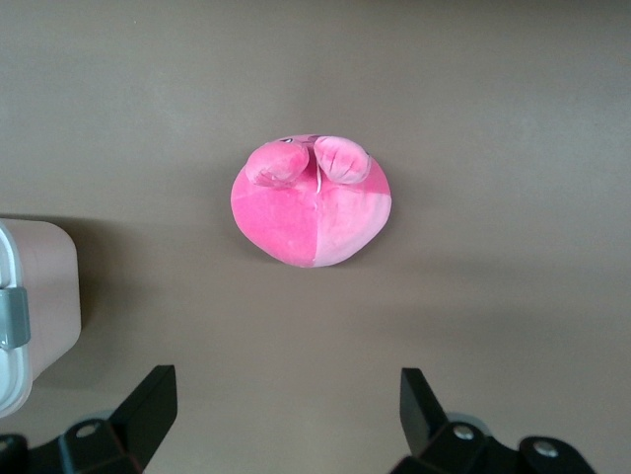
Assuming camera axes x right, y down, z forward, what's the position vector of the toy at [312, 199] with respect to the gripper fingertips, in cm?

(0.5, -9.7, 20.7)

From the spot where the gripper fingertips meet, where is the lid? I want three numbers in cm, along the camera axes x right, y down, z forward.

(-32.3, 9.1, 25.4)

